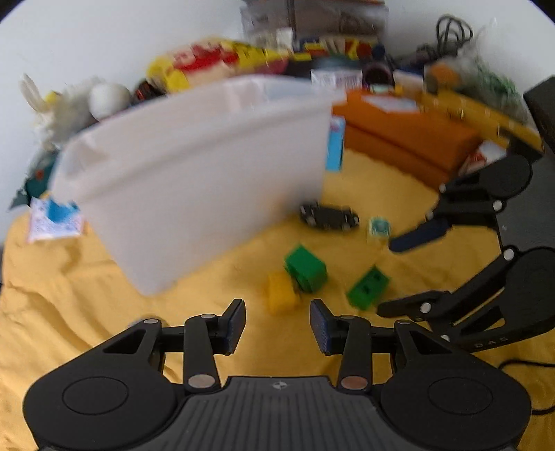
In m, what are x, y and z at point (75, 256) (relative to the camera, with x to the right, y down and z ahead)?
(-0.254, 0.011, 0.252)

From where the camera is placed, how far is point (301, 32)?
411 millimetres

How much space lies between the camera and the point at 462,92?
30.3cm

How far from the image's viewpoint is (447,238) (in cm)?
24.8

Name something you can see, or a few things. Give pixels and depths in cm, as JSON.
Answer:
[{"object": "yellow cloth", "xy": [87, 312], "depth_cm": 19.9}, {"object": "white bin", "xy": [194, 173], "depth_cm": 17.7}, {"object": "green block", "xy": [307, 269], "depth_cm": 20.6}, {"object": "yellow block", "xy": [281, 293], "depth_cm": 20.4}, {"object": "orange box", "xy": [409, 139], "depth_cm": 31.5}]

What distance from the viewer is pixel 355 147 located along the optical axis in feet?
1.346

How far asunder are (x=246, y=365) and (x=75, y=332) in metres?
0.170

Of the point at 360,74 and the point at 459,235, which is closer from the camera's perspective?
the point at 459,235

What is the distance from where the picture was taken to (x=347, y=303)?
20.9cm

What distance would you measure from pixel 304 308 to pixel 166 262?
12.4cm

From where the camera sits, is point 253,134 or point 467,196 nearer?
point 467,196

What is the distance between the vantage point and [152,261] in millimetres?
199

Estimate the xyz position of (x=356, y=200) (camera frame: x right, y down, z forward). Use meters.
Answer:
(0.096, -0.058, 0.303)

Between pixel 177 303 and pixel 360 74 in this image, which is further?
pixel 360 74

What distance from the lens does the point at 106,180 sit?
0.418ft

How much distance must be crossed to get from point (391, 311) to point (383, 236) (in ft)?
0.328

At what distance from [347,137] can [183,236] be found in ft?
1.120

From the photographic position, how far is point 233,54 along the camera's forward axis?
362 mm
